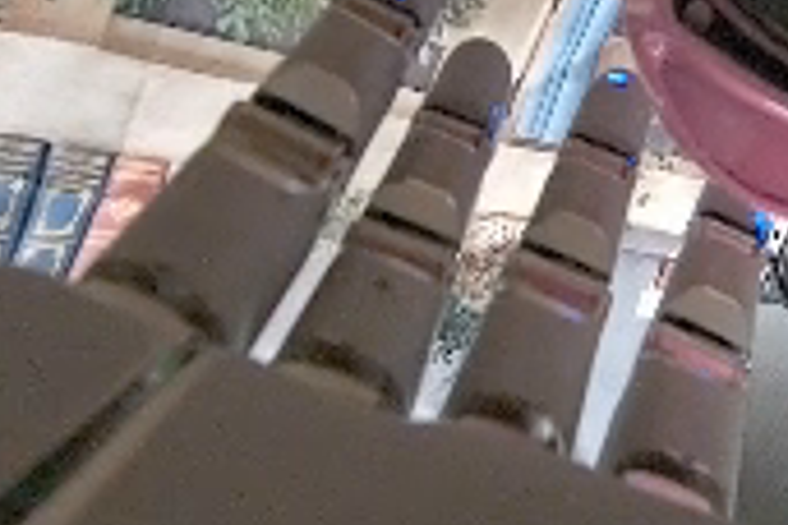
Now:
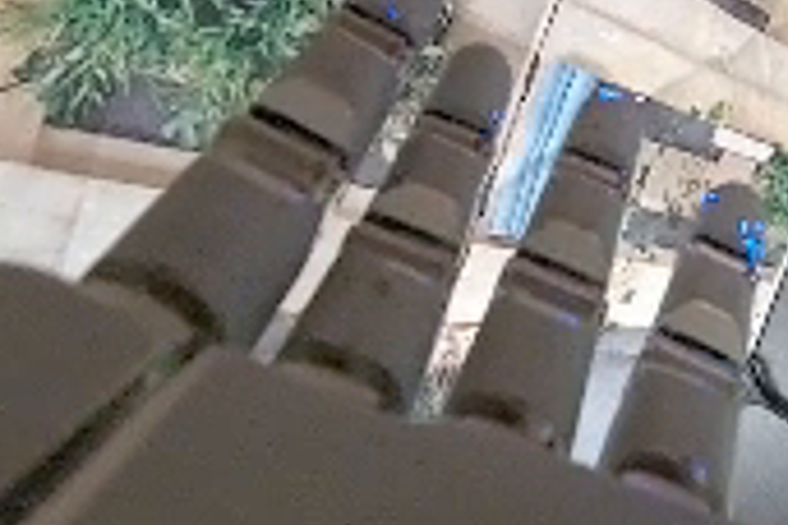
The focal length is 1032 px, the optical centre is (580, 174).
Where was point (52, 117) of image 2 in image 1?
[121, 7]
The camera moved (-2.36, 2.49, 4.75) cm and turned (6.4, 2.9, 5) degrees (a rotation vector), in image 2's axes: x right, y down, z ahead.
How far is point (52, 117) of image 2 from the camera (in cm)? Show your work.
In image 1: (121, 7)
Lens distortion: small, but non-square pixels can throw off triangulation
Depth by eye ~ 46.9 cm
